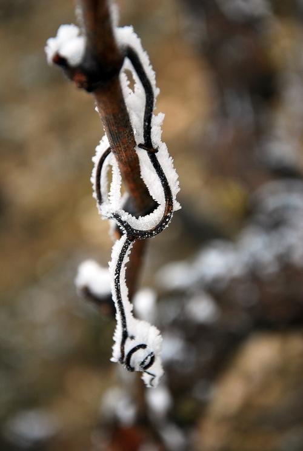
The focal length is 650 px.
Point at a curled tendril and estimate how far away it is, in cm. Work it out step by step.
Location: (136, 233)
Edge pixels: (131, 371), (136, 53)
Size in pixels = sqrt((136 - 131)**2 + (371 - 53)**2) = 318 px
Actual size ~ 8.3 cm
Distance = focal length * actual size / size in pixels = 650 * 8.3 / 318 = 17.0 cm
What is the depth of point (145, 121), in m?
0.16
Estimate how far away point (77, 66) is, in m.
0.14
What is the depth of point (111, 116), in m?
0.16
